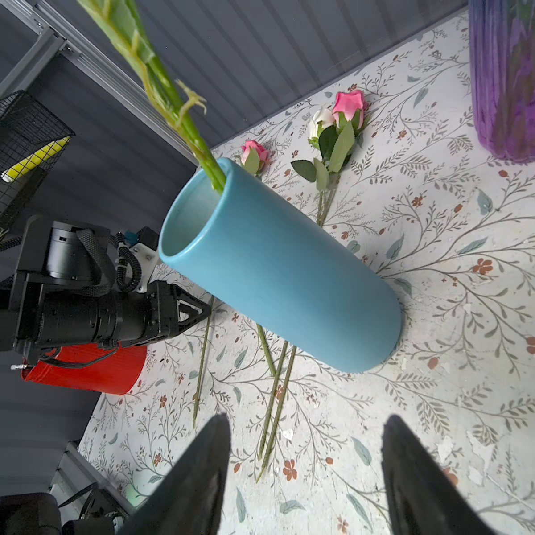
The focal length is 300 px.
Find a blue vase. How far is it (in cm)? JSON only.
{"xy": [239, 240], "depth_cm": 16.6}
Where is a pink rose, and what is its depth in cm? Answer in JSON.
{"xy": [349, 101], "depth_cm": 44.6}
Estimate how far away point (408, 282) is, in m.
0.313
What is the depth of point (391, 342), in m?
0.277
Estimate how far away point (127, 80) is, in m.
0.742
